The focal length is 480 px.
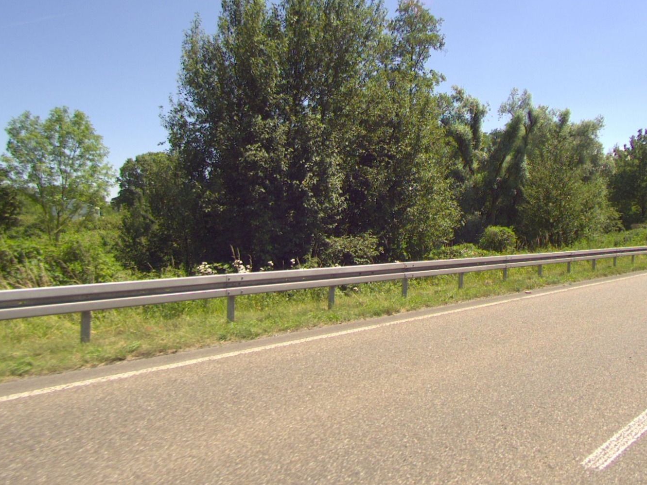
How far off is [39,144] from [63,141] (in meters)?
2.07

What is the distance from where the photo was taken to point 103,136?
30041mm

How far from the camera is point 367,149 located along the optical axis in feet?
47.0

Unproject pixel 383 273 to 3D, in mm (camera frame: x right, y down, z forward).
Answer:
(1118, 550, 9054)

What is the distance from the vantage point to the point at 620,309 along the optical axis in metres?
8.55

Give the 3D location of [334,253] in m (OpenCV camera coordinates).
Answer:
(0.27, 0.26, 12.09)

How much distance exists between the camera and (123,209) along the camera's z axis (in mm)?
15313

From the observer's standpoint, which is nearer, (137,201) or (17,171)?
(137,201)

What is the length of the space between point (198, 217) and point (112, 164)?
21.9m

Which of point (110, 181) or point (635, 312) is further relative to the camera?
point (110, 181)

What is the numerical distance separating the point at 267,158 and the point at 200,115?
2345mm

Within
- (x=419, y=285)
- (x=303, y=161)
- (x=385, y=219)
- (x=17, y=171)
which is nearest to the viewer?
(x=303, y=161)

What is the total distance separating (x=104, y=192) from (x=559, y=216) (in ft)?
96.6

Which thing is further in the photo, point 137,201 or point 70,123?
point 70,123

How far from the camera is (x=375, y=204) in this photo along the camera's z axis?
520 inches

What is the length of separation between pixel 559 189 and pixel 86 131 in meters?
28.7

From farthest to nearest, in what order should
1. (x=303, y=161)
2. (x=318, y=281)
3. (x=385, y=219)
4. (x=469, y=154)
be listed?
1. (x=469, y=154)
2. (x=385, y=219)
3. (x=303, y=161)
4. (x=318, y=281)

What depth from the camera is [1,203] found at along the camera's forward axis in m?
27.9

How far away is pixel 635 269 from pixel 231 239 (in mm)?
13416

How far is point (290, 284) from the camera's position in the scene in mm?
7568

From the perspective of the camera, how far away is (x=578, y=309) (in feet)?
28.1

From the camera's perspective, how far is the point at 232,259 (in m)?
10.8

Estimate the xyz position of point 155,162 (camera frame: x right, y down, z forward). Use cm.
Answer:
(-491, -225, 1385)
